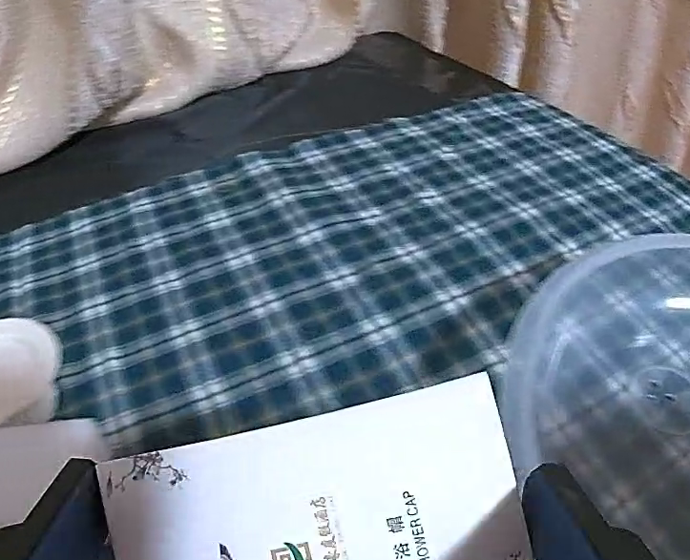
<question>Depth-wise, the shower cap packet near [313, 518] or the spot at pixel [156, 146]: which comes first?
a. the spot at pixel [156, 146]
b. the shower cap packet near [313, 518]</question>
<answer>b</answer>
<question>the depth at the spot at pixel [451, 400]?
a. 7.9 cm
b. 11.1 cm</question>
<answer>b</answer>
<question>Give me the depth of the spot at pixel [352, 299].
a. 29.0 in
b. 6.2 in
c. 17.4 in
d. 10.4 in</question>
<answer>d</answer>
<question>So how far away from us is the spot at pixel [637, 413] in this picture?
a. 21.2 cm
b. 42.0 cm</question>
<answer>a</answer>
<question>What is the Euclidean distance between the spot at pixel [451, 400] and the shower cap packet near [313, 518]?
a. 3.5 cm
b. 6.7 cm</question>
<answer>a</answer>
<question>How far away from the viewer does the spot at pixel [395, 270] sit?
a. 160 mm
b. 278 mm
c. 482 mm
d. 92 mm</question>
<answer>b</answer>
